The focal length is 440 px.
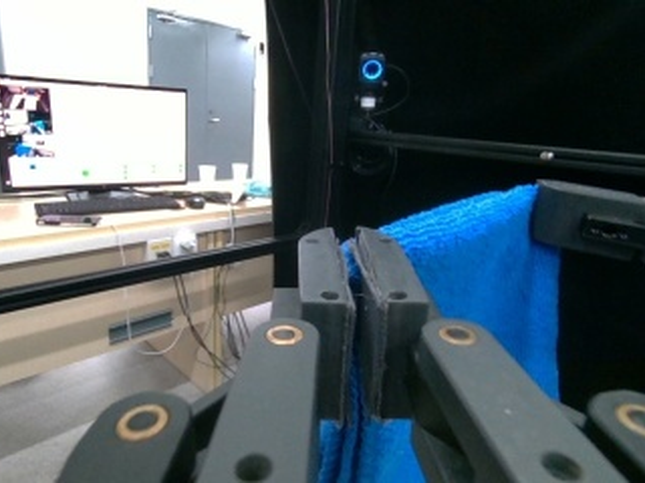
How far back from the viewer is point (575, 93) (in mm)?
974

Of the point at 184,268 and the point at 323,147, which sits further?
the point at 323,147

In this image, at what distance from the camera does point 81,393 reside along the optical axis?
1614mm

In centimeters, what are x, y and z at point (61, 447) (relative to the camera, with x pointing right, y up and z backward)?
(-83.8, -66.3, -135.2)

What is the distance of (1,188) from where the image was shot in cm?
134.5

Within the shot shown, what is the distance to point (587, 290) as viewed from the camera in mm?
991

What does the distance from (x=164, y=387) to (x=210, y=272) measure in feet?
1.79

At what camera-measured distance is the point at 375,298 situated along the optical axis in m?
0.08

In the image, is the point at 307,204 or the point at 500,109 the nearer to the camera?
the point at 500,109

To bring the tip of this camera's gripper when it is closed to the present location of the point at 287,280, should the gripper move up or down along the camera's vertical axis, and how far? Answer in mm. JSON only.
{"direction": "down", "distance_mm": 120}

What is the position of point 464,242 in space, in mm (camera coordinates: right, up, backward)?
(49, 0, -155)

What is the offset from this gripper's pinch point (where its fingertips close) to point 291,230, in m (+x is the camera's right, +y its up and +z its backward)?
(-0.105, 0.043, -1.280)

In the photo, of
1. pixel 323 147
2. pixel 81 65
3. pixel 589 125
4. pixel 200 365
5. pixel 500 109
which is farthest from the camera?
pixel 81 65

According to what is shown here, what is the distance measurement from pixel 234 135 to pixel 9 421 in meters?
3.90

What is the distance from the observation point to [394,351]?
0.08 meters

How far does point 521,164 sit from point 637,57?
0.977ft

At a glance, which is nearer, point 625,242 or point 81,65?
point 625,242

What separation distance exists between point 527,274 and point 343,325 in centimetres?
14.4

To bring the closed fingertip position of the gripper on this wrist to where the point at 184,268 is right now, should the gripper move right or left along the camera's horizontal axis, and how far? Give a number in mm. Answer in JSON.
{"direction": "left", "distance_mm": 348}

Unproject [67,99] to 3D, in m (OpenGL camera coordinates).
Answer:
(-0.829, 0.462, -1.374)

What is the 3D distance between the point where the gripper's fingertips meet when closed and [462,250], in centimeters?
6.1

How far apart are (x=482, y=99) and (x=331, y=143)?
1.379 ft

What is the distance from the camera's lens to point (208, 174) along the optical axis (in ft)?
6.36

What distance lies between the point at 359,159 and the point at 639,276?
0.78 metres

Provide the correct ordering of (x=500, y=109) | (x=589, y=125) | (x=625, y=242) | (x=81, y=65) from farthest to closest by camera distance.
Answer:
1. (x=81, y=65)
2. (x=500, y=109)
3. (x=589, y=125)
4. (x=625, y=242)

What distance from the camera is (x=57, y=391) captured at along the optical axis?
1.61 meters

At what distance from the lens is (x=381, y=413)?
0.276 feet
